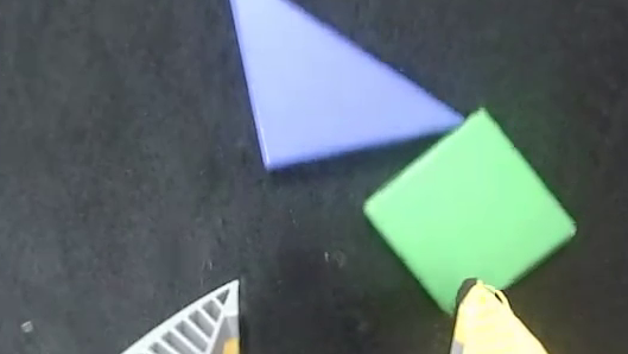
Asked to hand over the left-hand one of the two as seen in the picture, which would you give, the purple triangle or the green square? the purple triangle
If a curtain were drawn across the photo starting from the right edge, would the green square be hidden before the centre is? yes
